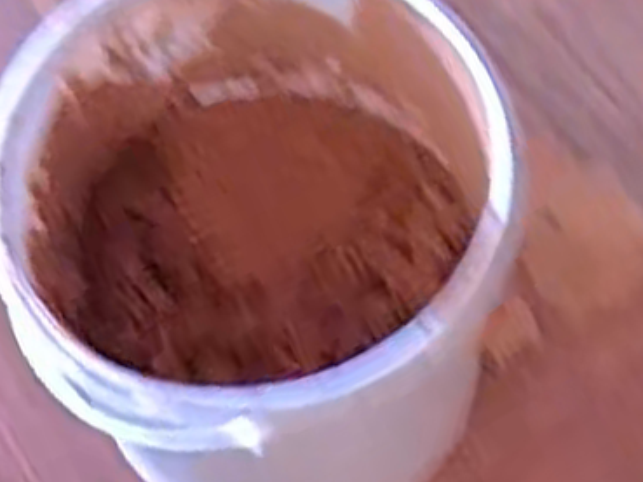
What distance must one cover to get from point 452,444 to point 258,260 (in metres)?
0.128

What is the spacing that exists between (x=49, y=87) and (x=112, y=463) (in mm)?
201

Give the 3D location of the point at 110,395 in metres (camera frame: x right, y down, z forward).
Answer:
(-0.065, 0.048, 0.392)

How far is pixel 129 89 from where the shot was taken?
50.5 centimetres

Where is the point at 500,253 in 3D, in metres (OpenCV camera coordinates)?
(0.059, 0.004, 0.404)

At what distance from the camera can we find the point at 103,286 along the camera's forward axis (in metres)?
0.498

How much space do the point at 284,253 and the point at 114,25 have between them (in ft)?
0.384

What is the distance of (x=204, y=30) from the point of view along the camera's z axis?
1.629 feet

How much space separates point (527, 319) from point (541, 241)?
0.040 metres

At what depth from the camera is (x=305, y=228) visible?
518 millimetres

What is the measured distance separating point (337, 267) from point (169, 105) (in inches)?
3.82

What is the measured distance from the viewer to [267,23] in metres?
0.524

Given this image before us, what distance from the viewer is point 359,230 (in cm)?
51.9

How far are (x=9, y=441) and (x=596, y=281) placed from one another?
0.939ft

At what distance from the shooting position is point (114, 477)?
57.8 centimetres

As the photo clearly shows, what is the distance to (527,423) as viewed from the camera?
1.840 ft

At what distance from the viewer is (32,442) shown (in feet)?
1.939

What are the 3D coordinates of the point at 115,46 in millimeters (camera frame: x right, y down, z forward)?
(-77, -74, 472)
